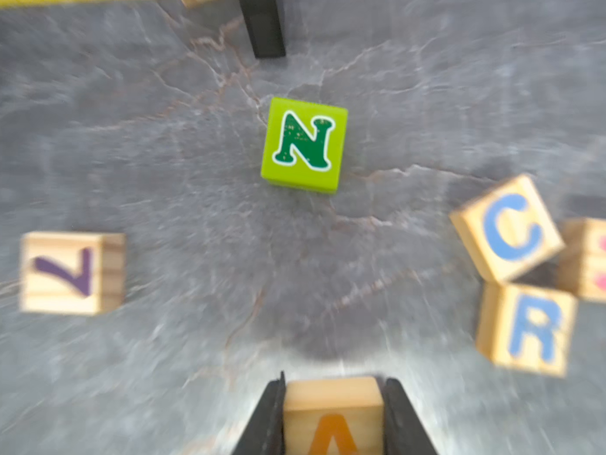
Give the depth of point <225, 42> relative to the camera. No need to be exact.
approx. 129 mm
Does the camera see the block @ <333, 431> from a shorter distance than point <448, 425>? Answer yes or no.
yes
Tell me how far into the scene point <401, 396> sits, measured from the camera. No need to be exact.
approx. 83 mm
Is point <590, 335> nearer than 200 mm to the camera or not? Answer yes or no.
yes
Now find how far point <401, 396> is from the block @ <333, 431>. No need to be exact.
approx. 22 mm
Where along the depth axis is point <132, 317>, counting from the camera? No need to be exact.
approx. 134 mm
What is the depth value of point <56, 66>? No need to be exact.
approx. 135 mm
